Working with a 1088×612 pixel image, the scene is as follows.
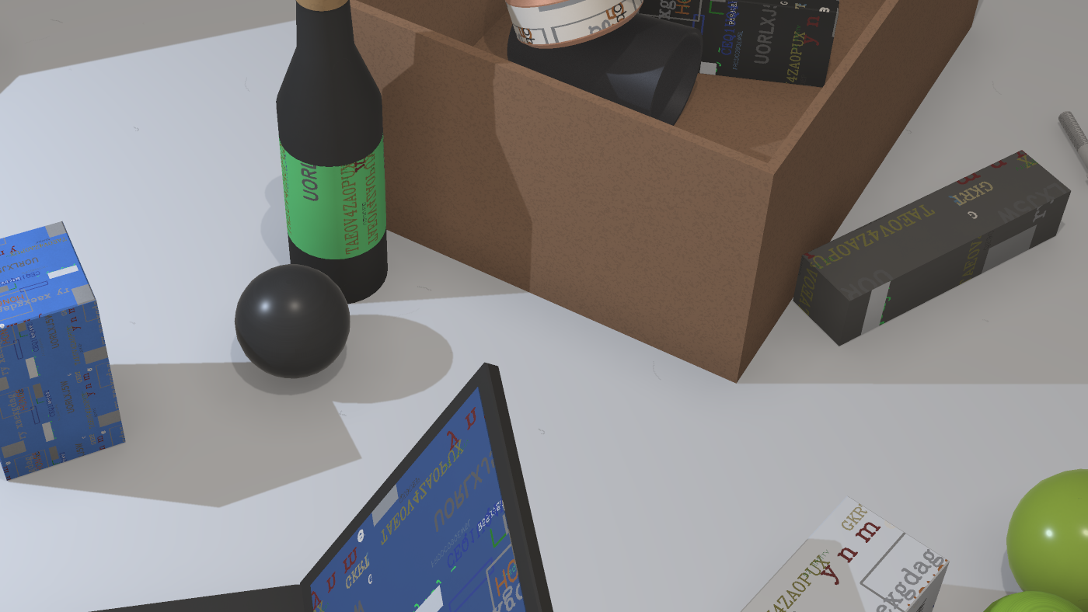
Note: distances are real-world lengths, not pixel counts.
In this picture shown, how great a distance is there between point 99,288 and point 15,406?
0.155m

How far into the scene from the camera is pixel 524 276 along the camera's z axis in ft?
3.692

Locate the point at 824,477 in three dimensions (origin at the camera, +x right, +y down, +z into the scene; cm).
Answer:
(16.0, 9.8, 104.3)

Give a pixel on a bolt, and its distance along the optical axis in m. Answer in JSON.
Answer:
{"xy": [1075, 135], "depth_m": 1.237}

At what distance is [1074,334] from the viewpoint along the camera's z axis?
3.697ft

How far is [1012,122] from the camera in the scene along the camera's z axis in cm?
126.1

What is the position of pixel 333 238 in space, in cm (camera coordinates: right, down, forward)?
(-12.4, -4.0, 107.7)

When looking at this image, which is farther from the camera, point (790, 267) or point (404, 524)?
point (790, 267)

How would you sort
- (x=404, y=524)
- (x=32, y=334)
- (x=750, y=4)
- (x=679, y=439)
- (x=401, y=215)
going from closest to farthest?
(x=404, y=524) → (x=32, y=334) → (x=679, y=439) → (x=401, y=215) → (x=750, y=4)

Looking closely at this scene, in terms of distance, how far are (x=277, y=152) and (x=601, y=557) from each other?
381 mm

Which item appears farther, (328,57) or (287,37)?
(287,37)

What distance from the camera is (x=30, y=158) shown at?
119.8cm

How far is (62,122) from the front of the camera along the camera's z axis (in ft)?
4.012

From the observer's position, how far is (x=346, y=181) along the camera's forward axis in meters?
1.046

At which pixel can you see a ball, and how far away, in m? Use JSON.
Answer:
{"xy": [292, 321], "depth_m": 1.031}

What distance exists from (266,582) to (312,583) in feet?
0.127

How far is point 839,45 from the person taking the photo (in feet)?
4.284

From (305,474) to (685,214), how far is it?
0.849 ft

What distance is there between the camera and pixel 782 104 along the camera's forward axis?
1259mm
